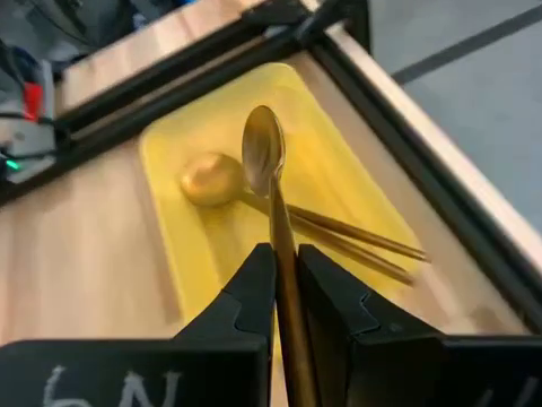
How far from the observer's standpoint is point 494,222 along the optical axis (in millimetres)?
230

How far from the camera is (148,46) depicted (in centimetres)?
45.5

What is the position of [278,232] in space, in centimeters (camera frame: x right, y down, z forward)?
(0.2, 0.9, 11.1)

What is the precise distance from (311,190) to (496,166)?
3.529ft

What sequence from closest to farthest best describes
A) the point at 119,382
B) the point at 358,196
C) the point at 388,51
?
the point at 119,382, the point at 358,196, the point at 388,51

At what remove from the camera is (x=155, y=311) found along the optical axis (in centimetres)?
27.7

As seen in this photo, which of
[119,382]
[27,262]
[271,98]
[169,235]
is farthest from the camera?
[27,262]

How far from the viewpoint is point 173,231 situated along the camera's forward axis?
0.24 m

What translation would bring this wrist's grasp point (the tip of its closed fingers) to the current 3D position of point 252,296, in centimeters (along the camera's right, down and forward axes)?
(-1.0, 0.1, -3.7)

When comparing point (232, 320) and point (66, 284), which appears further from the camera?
point (66, 284)

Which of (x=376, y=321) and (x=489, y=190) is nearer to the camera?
(x=376, y=321)

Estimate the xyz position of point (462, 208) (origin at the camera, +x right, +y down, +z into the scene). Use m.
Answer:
(0.124, 0.003, 0.242)

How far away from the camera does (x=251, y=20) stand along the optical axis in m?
0.38

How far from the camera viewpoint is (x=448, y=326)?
0.725 feet

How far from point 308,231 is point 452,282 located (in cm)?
9.6

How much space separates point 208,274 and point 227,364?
236mm

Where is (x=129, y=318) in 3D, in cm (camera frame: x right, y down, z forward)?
(-11.0, 8.9, 28.0)

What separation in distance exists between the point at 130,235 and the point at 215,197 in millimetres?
89

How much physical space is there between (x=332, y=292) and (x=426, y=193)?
0.21 m

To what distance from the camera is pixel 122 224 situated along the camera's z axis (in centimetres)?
32.7

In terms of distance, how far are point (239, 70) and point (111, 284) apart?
0.758 ft

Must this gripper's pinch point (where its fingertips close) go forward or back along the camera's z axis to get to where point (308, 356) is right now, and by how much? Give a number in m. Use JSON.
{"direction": "back", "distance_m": 0.027}

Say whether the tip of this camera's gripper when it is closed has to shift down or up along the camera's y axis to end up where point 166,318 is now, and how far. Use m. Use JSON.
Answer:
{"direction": "down", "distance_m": 0.068}

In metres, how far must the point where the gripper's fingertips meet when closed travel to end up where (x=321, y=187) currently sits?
0.18

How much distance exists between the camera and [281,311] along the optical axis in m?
0.09

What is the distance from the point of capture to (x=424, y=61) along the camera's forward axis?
1424mm
